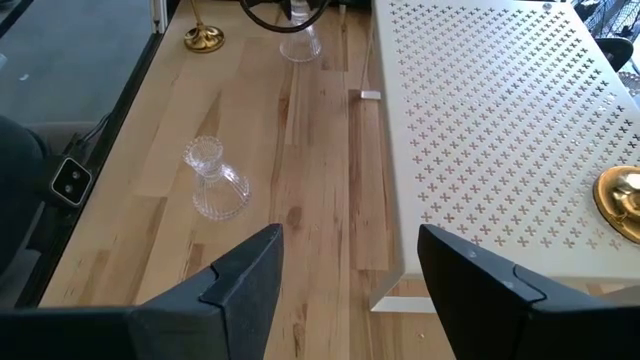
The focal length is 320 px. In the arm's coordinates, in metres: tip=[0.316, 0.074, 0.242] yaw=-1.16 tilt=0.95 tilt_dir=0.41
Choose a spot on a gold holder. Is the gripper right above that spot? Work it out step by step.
Gold holder: at (616, 188)
Going straight down, the gripper lands at: (336, 340)
Gap right in the image ≈ 0.204 m
Gap up in the image ≈ 0.082 m
Image right, in the arm's axes = (cos(yaw), sin(yaw)) = (cos(-1.16), sin(-1.16)) = (0.399, -0.917)
Image up, in the arm's axes = (-sin(yaw), cos(yaw)) = (0.917, 0.399)
Move = gap right × image right + gap up × image up = 0.204 × (0.399, -0.917) + 0.082 × (0.917, 0.399) = (0.157, -0.154) m
New position = tip + move = (0.316, 0.074) + (0.157, -0.154) = (0.473, -0.080) m
Length of the move = √(0.157² + (-0.154)²) = 0.220 m
Lined up (within 0.02 m)? 0.220 ≥ 0.02, so no
